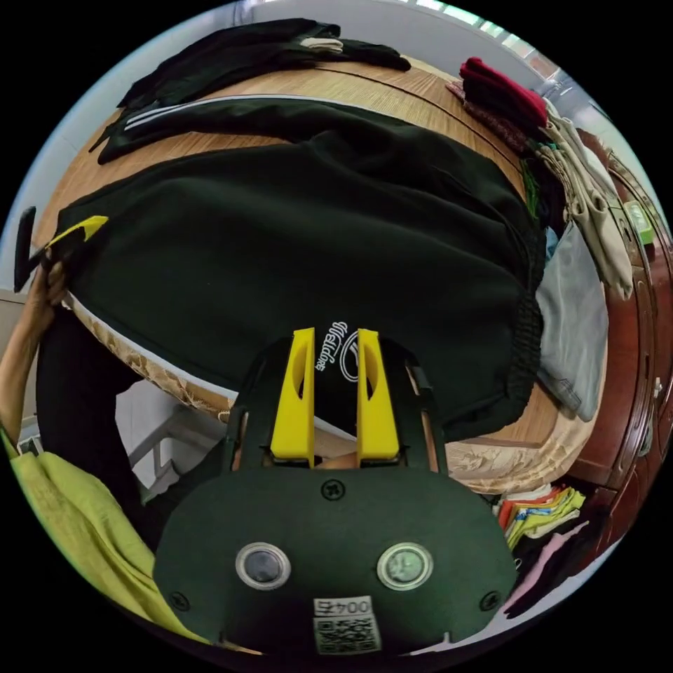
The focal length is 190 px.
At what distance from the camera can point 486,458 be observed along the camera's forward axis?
0.19 m

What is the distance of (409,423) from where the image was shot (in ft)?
0.22

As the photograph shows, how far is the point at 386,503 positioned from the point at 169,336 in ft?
0.64

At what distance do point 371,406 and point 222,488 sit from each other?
2.36 inches

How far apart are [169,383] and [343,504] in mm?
209

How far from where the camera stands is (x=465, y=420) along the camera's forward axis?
0.477 feet

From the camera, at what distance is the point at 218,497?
1.52 inches

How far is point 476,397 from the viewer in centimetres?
14.7

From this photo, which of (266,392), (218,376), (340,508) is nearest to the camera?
(340,508)

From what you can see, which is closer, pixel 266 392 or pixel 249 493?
pixel 249 493

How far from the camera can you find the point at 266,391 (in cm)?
7.9

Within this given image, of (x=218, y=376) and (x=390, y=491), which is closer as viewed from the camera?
(x=390, y=491)

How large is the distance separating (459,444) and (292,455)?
0.687 ft

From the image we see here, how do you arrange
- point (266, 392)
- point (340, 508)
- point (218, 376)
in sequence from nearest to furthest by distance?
point (340, 508), point (266, 392), point (218, 376)

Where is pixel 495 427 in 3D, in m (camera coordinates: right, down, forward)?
(0.153, 0.084, 0.139)

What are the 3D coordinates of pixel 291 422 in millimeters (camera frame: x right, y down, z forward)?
(-17, 31, 68)

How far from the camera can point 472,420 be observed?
5.66 inches

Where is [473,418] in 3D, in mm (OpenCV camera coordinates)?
(126, 72, 145)

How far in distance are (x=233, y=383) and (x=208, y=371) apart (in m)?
0.03

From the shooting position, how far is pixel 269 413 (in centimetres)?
7.1

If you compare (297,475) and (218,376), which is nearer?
(297,475)

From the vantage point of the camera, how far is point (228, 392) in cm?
14.2

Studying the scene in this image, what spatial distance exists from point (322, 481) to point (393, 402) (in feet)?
0.14
